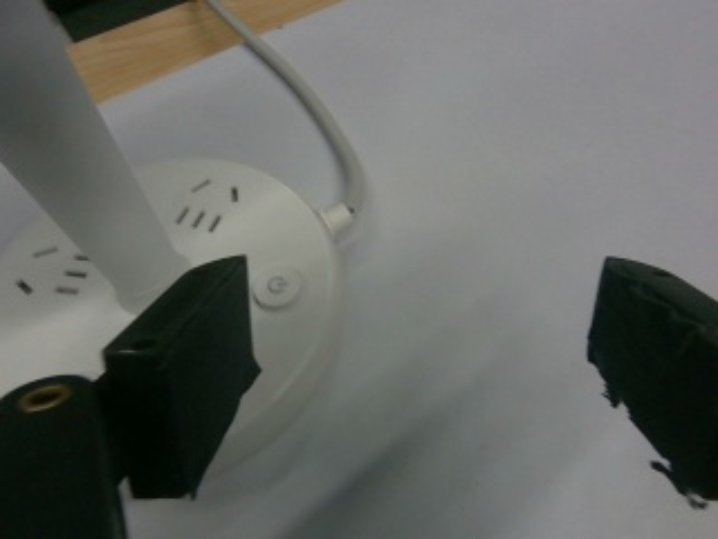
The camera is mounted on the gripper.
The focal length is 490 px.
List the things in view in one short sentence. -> In view are a white round base with slots, a power button and an upright stem, a white cable, a white surface, a strip of wood and dark gripper fingers.
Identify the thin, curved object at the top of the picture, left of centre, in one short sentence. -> It is a white cable.
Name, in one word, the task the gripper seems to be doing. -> Reaching
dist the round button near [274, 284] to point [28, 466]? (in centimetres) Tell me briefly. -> It comes to 10.6 centimetres.
